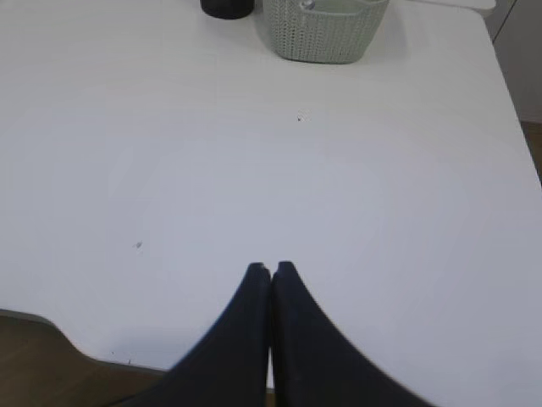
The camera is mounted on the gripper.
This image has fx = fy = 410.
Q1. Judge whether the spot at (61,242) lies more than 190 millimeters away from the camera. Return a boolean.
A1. True

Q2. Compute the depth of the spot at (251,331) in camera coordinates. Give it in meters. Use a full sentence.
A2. Relative to the camera, the spot at (251,331) sits at a depth of 0.082 meters.

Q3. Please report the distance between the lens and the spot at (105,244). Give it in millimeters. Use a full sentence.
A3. The depth of the spot at (105,244) is 364 millimeters.

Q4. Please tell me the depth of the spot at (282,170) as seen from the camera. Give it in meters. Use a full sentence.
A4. The distance between the lens and the spot at (282,170) is 0.427 meters.

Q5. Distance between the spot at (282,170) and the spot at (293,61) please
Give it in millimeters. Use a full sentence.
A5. The actual distance between the spot at (282,170) and the spot at (293,61) is close to 184 millimeters.

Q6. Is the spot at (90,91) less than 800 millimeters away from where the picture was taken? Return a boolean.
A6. True

